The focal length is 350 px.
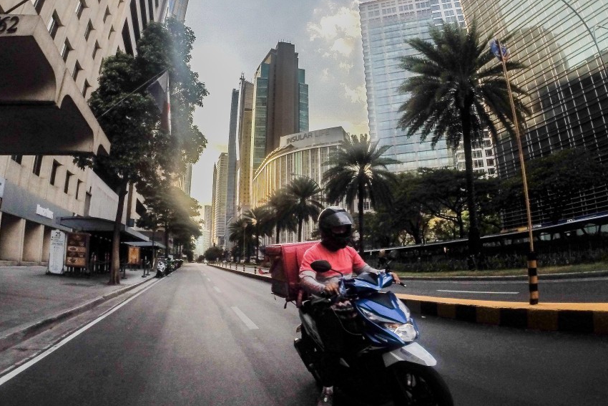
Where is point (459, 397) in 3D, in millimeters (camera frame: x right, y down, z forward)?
(1293, 1609, 2768)

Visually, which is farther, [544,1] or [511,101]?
[544,1]

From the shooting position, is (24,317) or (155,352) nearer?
(155,352)

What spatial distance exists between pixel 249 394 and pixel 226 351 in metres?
1.73

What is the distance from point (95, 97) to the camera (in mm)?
16724

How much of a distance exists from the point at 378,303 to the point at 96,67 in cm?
3377

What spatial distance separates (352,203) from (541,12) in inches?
1401

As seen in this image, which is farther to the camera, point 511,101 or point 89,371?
point 511,101

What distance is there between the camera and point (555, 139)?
3780 cm

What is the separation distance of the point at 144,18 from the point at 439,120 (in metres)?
39.0

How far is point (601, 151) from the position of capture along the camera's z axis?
31728 millimetres

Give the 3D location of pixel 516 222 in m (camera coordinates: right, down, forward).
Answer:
(27.86, 2.56, 44.03)

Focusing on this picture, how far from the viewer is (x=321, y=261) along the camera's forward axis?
8.94 ft

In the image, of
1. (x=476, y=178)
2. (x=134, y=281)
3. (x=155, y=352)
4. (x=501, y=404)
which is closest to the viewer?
(x=501, y=404)

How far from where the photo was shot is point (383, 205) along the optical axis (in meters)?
31.4

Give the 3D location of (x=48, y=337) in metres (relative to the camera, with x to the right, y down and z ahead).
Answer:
(-4.05, 2.16, 5.79)

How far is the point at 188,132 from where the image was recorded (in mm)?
17811

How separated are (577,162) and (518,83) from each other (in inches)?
880

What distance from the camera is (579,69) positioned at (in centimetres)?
3658

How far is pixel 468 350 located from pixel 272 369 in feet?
8.01

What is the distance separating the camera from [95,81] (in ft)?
96.0

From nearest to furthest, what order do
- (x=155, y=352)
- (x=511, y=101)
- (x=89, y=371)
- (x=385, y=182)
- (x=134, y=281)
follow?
1. (x=89, y=371)
2. (x=155, y=352)
3. (x=511, y=101)
4. (x=134, y=281)
5. (x=385, y=182)

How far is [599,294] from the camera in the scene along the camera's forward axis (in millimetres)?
7111
